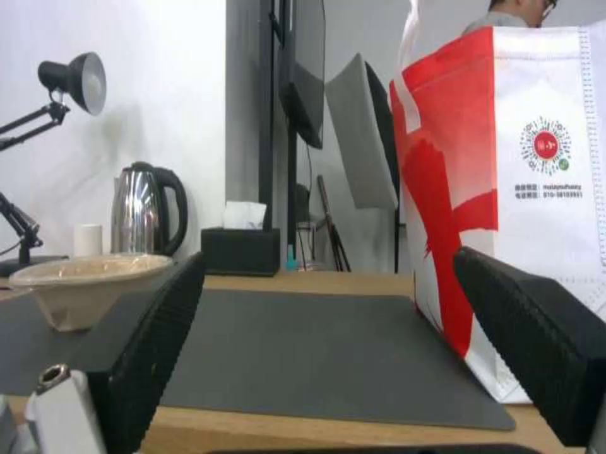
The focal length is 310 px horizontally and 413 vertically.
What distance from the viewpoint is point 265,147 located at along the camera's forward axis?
40.74 inches

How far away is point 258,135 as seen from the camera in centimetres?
117.7

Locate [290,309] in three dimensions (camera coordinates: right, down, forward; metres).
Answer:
(-0.031, 0.108, 0.561)

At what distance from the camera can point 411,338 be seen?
0.440 m

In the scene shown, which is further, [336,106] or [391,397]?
[336,106]

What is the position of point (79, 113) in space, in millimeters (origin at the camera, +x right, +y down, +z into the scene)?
(-745, -285, 985)

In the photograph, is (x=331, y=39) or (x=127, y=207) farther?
(x=331, y=39)

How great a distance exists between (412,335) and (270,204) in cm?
67.6

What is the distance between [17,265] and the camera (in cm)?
77.2

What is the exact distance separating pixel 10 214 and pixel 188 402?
844mm

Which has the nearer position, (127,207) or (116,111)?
(127,207)

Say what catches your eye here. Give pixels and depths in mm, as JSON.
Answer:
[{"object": "beige bowl", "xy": [83, 284], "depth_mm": 392}]

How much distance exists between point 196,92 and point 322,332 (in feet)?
2.399

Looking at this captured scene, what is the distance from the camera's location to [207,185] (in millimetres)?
945

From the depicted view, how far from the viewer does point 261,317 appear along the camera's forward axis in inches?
20.40

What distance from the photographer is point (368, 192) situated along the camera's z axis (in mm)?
2108

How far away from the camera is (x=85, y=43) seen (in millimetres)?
967

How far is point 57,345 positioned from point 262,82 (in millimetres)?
800
